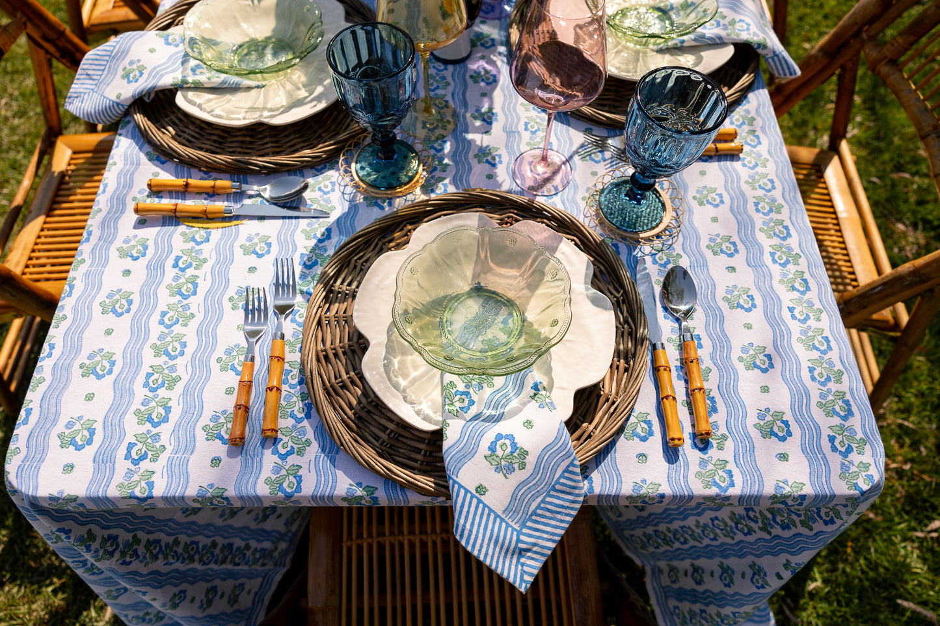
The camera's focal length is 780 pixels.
<question>The bamboo-handled knife at <220, 210> nearer to the lens than pixel <466, 487>? Reply YES or NO.</question>
<answer>NO</answer>
<question>What's the distance to the rattan charger at <349, 345> from the camera position? (Unit: millimeters) No need to be exact.</question>
<answer>831 mm</answer>
<question>Camera-to-white scalloped dinner plate at <426, 379> range? (Unit: millimeters) No need to be exact.</question>
<answer>813 mm</answer>
<question>What distance separates the folded napkin on charger at <508, 471> from the camera? (Unit: millimeters) No need to be exact.</question>
<answer>773 mm</answer>
<question>What's the z-distance of the dinner fork at <276, 343> from the camera? (Unit: millimeters) No need to be exact.</question>
<answer>845 mm</answer>
<question>How far from the camera would you say pixel <770, 423> is? (Unit: millimeters) No need to be exact.</question>
<answer>830 mm</answer>
<question>Estimate how far from the lens pixel <687, 205> is. (Unit: millimeters) No need to be exact.</question>
<answer>969 mm</answer>
<question>Checking: how far is pixel <375, 531> from my camera right now? (Unit: millimeters) No need to be exact.</question>
<answer>1106 mm</answer>
